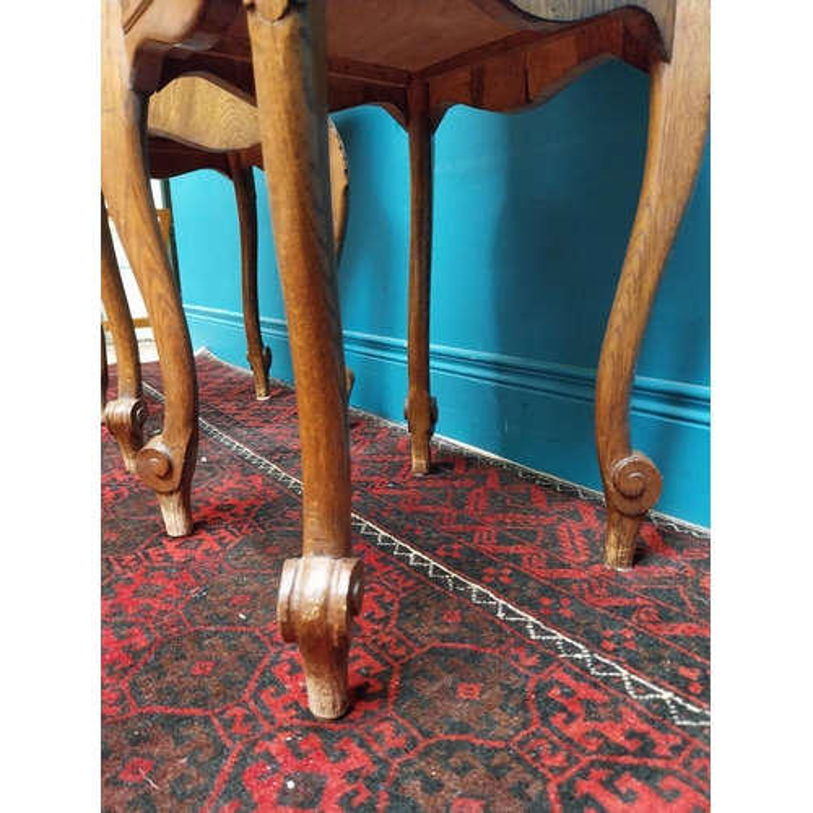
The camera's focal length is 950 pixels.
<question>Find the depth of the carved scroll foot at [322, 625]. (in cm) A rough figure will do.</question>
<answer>~55 cm.</answer>
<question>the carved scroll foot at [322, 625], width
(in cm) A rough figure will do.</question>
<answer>~4 cm.</answer>
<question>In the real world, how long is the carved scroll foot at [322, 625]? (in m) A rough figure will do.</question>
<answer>~0.09 m.</answer>
